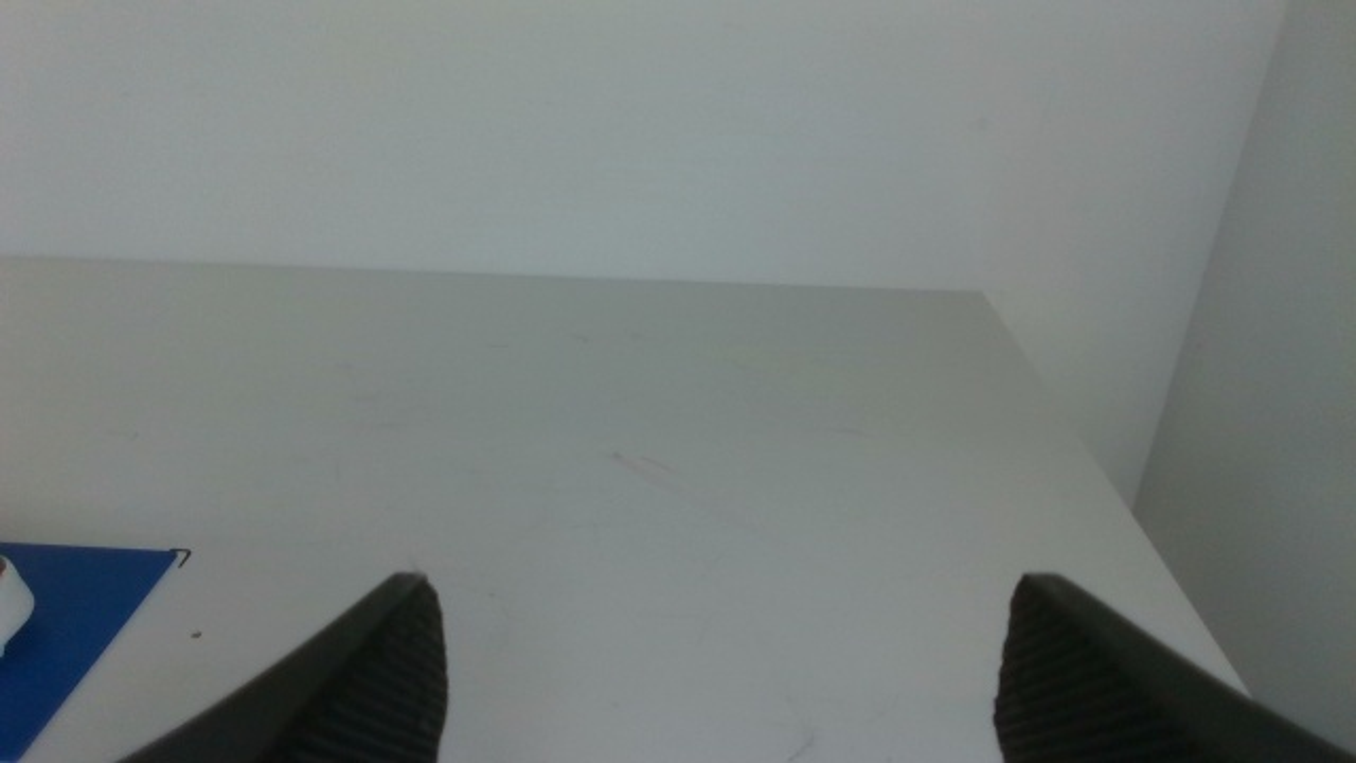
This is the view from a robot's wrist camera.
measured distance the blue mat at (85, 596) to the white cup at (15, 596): 3.3 cm
